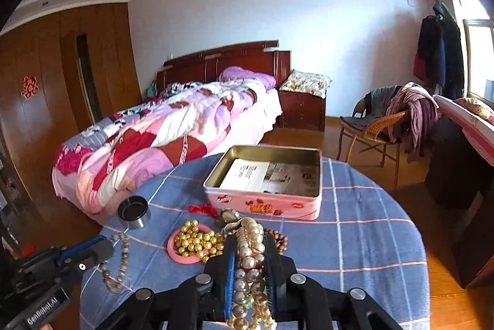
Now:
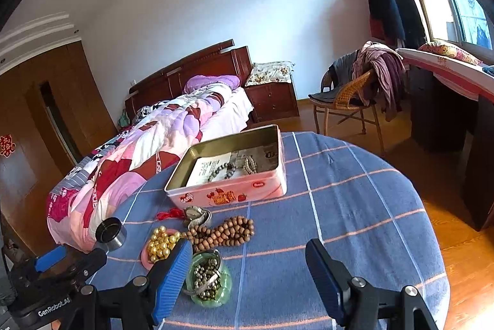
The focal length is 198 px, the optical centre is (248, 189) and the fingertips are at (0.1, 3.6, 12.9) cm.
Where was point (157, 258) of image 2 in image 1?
[187, 251]
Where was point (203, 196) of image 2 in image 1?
[242, 202]
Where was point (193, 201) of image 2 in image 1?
[230, 203]
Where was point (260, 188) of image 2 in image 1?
[297, 209]
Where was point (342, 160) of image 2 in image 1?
[369, 201]
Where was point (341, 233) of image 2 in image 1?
[358, 267]
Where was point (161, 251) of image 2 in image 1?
[193, 245]
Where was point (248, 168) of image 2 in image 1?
[285, 183]
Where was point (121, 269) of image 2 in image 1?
[141, 251]
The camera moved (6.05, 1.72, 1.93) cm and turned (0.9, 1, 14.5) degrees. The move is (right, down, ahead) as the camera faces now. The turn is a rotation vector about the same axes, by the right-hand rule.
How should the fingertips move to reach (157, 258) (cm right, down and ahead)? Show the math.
Match in image 1: (187, 251)
Lens distortion: too large to triangulate
Estimated depth: about 25.4 cm
Right of the camera: about -13.2 cm
Down from the camera: about 10.0 cm
Offset = (right, down, depth) - fingertips = (-13.2, 10.0, 25.4) - (0.1, 3.6, 12.9) = (-13.3, 6.4, 12.5) cm
Between the fingers? no
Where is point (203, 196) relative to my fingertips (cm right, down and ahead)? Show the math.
Match in image 1: (242, 202)
Lens distortion: small
Corrected for the turn = (242, 202) rotated by (-0.9, -1, -14.5) degrees = (242, 207)
Parallax in x = 242 - 203 = 39 px
Pixels from centre = 242 - 248 = -6 px
Depth = (focal length * move right - pixels from centre * move ahead) / parallax = (198 * 6.05 - (-6) * 1.93) / 39 = (1197.9 - (-11.58)) / 39 = 1209.48 / 39 = 31.0 cm
Right of the camera = (x - centre x) * depth / focal length = (203 - 248) * 31.0 / 198 = -7.0 cm
Down from the camera = (y - centre y) * depth / focal length = (196 - 189) * 31.0 / 198 = 1.1 cm
Offset = (right, down, depth) - fingertips = (-7.0, 1.1, 31.0) - (0.1, 3.6, 12.9) = (-7.1, -2.5, 18.1) cm
Between the fingers? no
